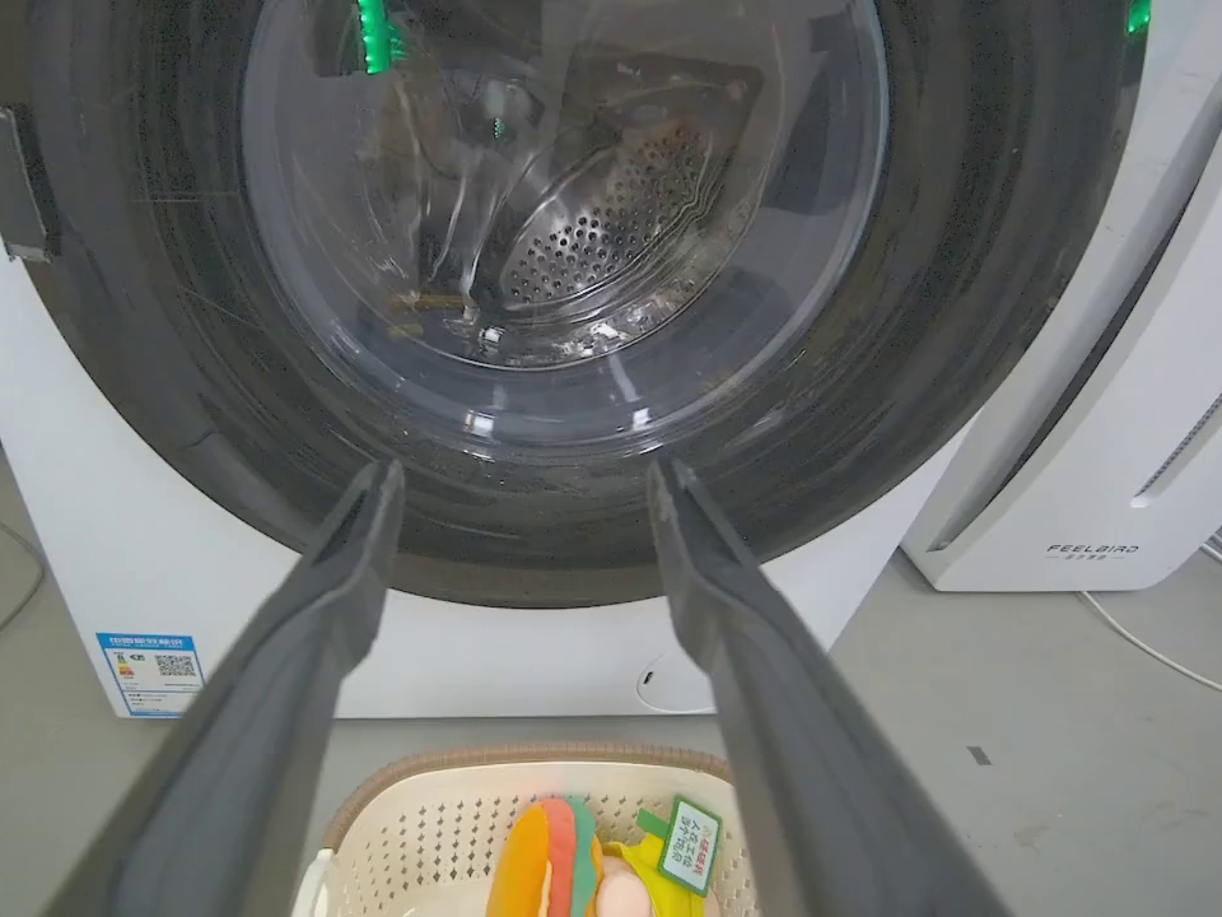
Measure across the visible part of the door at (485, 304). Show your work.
True size ≈ 48.1 cm
Edges: (49, 304), (1053, 304)
Size in pixels = 1053 − 49 = 1004 px
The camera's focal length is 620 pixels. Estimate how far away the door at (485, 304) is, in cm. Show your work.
Depth = focal length × true size / size in pixels = 620 × 48.1 / 1004 = 29.7 cm
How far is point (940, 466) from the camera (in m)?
0.425
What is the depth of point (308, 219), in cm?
32.6
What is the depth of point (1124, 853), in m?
0.542
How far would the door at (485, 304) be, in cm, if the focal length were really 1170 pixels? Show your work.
Depth = focal length × true size / size in pixels = 1170 × 48.1 / 1004 = 56.1 cm
